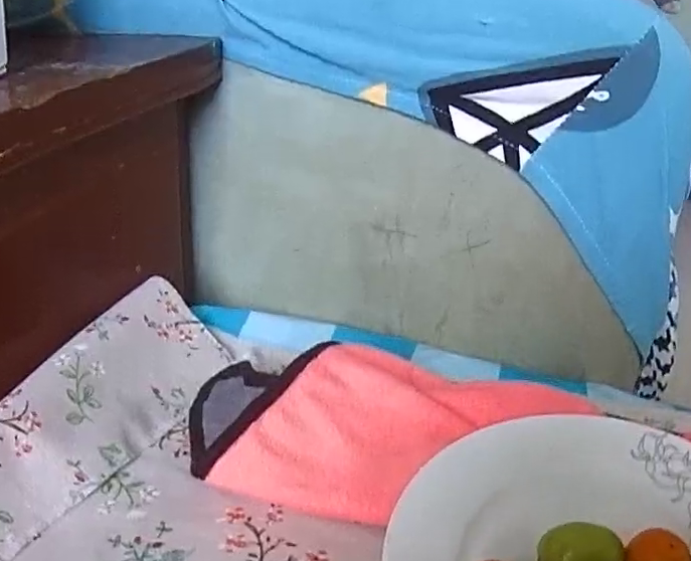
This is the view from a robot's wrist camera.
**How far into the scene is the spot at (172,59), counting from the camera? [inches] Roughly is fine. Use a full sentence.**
From the viewpoint of this photo, the spot at (172,59) is 16 inches away.

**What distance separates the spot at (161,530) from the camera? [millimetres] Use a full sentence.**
Relative to the camera, the spot at (161,530) sits at a depth of 318 millimetres.

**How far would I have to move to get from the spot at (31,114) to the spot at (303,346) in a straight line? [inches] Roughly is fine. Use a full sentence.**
The estimated distance from the spot at (303,346) to the spot at (31,114) is 9 inches.

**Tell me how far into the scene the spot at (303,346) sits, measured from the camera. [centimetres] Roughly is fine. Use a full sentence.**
Relative to the camera, the spot at (303,346) sits at a depth of 47 centimetres.

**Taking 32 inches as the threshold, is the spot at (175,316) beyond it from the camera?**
Nope.

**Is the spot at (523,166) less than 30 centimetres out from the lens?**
Nope.

